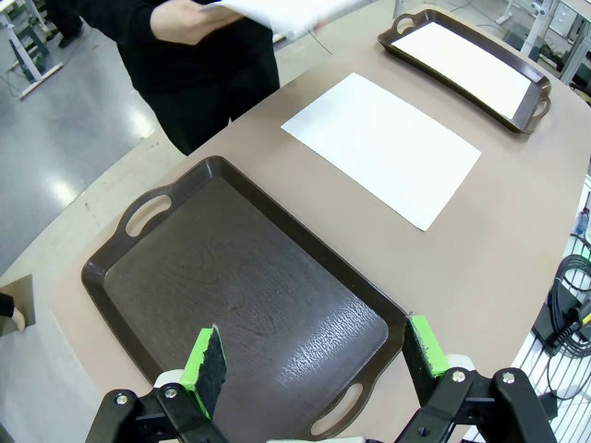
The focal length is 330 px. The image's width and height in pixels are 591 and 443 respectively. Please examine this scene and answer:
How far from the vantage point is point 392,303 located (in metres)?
0.40

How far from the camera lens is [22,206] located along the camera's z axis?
1603 mm

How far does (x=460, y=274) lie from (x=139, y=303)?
0.46m

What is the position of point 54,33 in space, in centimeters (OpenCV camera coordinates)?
(-273.3, -219.1, 260.4)

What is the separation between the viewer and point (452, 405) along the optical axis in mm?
76

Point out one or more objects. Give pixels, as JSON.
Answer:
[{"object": "held sheet", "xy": [287, 12]}]

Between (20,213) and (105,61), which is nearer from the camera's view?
(20,213)

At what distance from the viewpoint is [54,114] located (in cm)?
195.5

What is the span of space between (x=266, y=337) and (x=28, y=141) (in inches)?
100.44

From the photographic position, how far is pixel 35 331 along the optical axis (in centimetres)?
125.9

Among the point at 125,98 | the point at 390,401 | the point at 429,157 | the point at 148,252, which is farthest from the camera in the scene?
the point at 125,98

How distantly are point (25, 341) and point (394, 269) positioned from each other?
180.2 centimetres

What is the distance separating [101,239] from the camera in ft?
1.53

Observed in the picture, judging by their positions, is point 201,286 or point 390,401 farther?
point 201,286

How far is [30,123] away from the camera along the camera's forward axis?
6.370 ft

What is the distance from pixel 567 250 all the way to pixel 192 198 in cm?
80.8

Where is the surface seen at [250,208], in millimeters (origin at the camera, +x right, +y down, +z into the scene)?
(-64, -26, 484)

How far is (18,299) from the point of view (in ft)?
4.37
